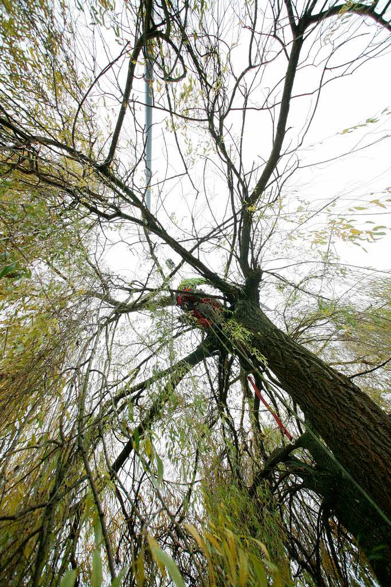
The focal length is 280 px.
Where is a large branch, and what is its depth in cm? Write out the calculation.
Location: (273, 153)
Edges: (245, 275), (301, 35)
Apparent size = sqrt((301 - 245)**2 + (275 - 35)**2) = 246 px
Actual size ~ 398.7 cm
Distance from the camera = focal length * actual size / apparent size = 280 * 398.7 / 246 = 453.8 cm
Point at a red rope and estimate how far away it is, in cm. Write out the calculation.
Location: (269, 409)
Edges: (247, 376), (291, 441)
Apparent size = sqrt((291 - 247)**2 + (441 - 376)**2) = 78 px
Actual size ~ 101.3 cm
Distance from the camera = focal length * actual size / apparent size = 280 * 101.3 / 78 = 363.6 cm
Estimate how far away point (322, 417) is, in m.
3.330
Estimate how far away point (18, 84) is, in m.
3.257
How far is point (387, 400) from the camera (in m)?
4.595
